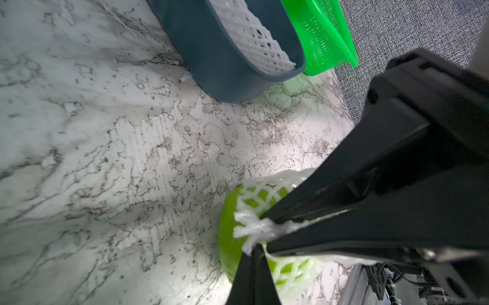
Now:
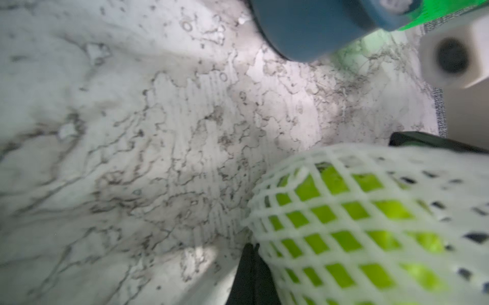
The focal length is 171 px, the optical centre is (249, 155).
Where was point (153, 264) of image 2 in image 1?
[117, 257]
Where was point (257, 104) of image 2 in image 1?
[199, 134]
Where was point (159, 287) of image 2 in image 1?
[122, 276]
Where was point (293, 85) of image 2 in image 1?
[228, 118]
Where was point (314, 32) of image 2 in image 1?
[231, 85]
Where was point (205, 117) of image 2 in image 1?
[157, 146]
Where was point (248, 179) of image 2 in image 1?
[195, 189]
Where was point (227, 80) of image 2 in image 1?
[174, 119]
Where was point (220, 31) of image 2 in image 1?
[166, 87]
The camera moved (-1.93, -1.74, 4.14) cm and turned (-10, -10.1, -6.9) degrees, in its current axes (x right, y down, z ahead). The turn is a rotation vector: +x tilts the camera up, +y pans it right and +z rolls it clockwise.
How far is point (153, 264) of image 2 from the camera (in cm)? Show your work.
Match in image 1: (117, 257)
Lens distortion: small, but non-square pixels can throw off triangulation
Depth by eye ≈ 7.6 cm
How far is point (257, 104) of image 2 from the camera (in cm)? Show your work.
Match in image 1: (199, 134)
Lens distortion: small
Corrected for the turn = (199, 134) rotated by (10, 10.1, 6.9) degrees = (234, 100)
Shift in x = 234 − 257 = -23 px
Pixels from centre = 234 − 249 = -15 px
Depth = (focal length × move right − pixels from centre × move ahead) ÷ shift = (171 × (-1.93) − (-15) × 4.14) ÷ (-23) = (-330.03 − (-62.1)) ÷ (-23) = -267.93 ÷ (-23) = 11.6 cm
